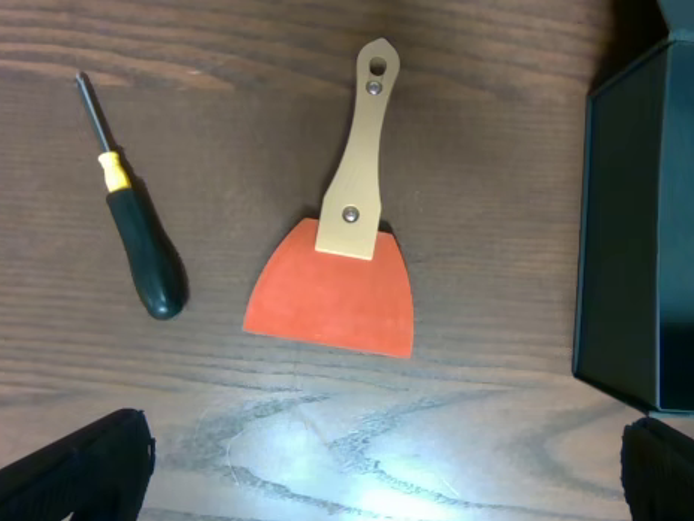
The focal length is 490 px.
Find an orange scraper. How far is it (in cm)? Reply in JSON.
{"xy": [332, 297], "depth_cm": 27.9}
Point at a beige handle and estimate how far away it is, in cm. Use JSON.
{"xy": [351, 199], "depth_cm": 27.8}
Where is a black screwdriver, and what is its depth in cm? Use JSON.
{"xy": [152, 260], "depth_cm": 26.6}
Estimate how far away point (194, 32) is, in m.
0.285
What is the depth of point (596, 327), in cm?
28.3
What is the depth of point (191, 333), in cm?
28.5
